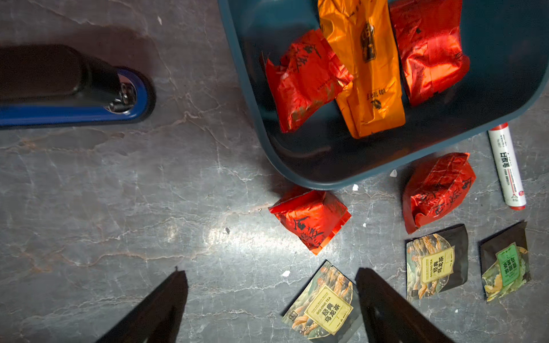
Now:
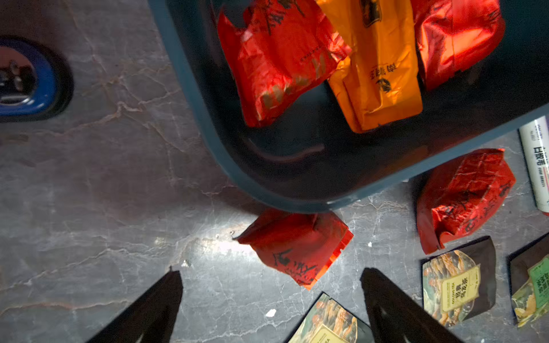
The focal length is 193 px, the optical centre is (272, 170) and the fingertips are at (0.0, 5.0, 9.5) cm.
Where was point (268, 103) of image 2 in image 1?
[295, 117]
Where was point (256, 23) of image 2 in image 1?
[291, 67]
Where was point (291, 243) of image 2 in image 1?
[306, 212]
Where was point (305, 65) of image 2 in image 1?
[320, 92]
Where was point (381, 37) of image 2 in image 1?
[375, 70]
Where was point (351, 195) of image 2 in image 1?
[350, 179]
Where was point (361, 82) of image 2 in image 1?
[360, 101]
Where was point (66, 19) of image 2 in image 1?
[154, 53]
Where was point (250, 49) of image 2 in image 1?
[286, 84]
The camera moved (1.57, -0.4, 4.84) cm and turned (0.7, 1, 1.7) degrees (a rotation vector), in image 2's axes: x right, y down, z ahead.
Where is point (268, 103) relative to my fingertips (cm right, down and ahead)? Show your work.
In image 1: (295, 117)
Lens distortion: small
With the camera's turn undone = (295, 117) rotated by (-0.7, -1, -1.7) degrees = (290, 119)
Shift in x = 290 - 268 = 22 px
Pixels from centre = 290 - 272 = 18 px
Depth = (focal length * move right - pixels from centre * move ahead) / shift = (193 * 1.57 - 18 * 4.84) / 22 = (303.01 - 87.12) / 22 = 215.89 / 22 = 9.8 cm
Right of the camera ≈ -0.2 cm
Down from the camera ≈ -3.2 cm
Offset = (right, down, depth) - fingertips = (-0.2, -3.2, 9.8) - (0.0, 5.0, 9.5) = (-0.2, -8.2, 0.3) cm
Would the fingertips close on that exact spot? no
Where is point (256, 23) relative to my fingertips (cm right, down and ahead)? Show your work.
In image 1: (291, 67)
Lens distortion: small
With the camera's turn undone = (291, 67) rotated by (-0.7, -1, -1.7) degrees = (284, 70)
Shift in y = 70 - 23 = 47 px
Pixels from centre = 70 - 170 = -100 px
Depth = (focal length * move down - pixels from centre * move ahead) / shift = (193 * (-0.4) - (-100) * 4.84) / 47 = (-77.2 - (-484)) / 47 = 406.8 / 47 = 8.7 cm
Right of the camera ≈ -0.7 cm
Down from the camera ≈ -6.2 cm
Offset = (right, down, depth) - fingertips = (-0.7, -6.2, 8.7) - (0.0, 5.0, 9.5) = (-0.7, -11.2, -0.8) cm
Would the fingertips close on that exact spot? no
